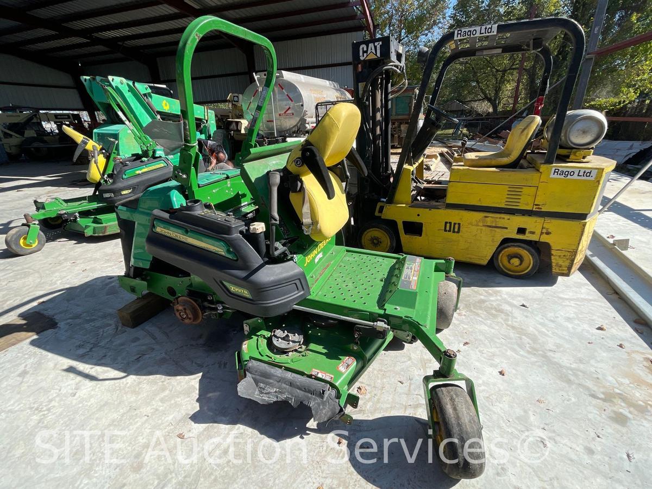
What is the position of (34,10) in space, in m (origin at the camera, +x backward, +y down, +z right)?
(-13.45, -9.69, -12.05)

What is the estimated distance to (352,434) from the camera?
2.46 metres

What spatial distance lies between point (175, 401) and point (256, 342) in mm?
865

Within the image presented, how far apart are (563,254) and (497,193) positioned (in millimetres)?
1119

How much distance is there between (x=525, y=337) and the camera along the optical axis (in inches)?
134

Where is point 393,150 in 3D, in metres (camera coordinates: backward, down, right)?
(-12.85, -3.70, 2.65)

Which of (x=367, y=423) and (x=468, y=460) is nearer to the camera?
(x=468, y=460)

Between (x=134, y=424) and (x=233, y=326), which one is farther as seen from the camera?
(x=233, y=326)

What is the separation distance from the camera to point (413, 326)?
8.30 feet

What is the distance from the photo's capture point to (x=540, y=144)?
15.0 ft

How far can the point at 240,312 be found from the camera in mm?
3705

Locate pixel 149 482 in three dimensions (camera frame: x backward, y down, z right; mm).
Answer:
(-2168, 1584, -1175)

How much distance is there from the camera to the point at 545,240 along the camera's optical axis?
162 inches

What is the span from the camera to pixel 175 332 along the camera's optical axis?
11.8 ft

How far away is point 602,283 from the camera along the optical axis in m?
4.31

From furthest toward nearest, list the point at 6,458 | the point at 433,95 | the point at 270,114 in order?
the point at 270,114, the point at 433,95, the point at 6,458

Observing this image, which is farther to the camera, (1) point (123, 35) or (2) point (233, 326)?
(1) point (123, 35)

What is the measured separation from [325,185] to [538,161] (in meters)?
2.89

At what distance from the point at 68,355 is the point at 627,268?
687cm

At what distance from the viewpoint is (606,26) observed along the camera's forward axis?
624 inches

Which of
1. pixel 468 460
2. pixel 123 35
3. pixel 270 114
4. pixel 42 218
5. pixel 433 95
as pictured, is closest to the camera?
pixel 468 460

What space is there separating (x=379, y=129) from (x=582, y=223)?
281 cm

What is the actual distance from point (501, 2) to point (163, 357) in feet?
98.7
